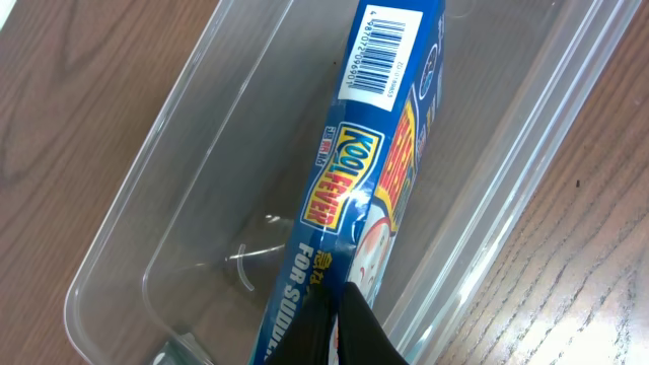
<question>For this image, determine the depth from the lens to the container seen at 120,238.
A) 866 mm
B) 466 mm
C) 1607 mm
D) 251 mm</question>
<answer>D)</answer>
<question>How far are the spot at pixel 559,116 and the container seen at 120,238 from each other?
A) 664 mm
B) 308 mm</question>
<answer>B)</answer>
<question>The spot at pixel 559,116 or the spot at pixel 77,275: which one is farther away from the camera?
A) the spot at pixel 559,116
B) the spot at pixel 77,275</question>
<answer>B)</answer>
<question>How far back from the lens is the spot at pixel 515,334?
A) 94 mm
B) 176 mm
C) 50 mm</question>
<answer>B)</answer>
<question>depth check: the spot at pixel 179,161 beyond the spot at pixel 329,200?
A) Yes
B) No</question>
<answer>A)</answer>
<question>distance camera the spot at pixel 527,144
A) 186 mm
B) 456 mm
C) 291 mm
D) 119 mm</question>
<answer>A)</answer>
